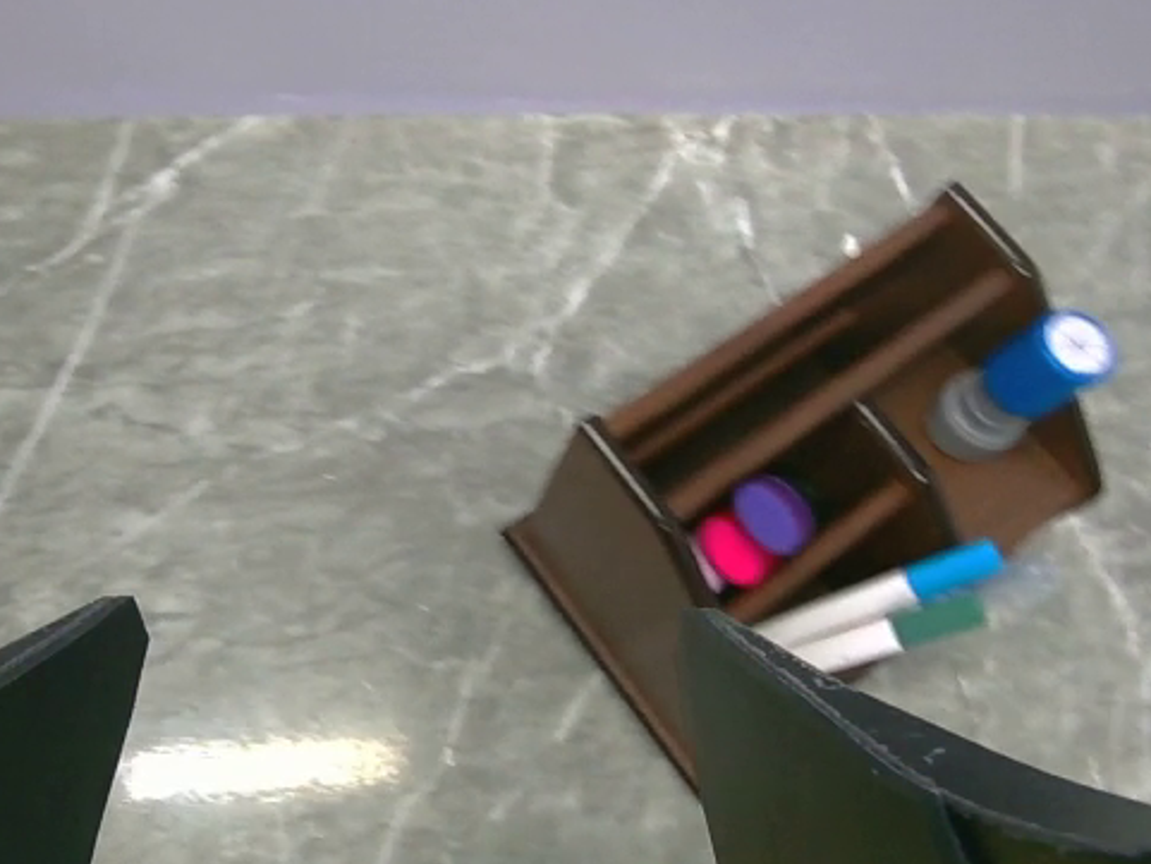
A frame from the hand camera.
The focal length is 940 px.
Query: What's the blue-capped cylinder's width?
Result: 2.8 cm.
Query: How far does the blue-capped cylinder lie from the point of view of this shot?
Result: 31.3 cm.
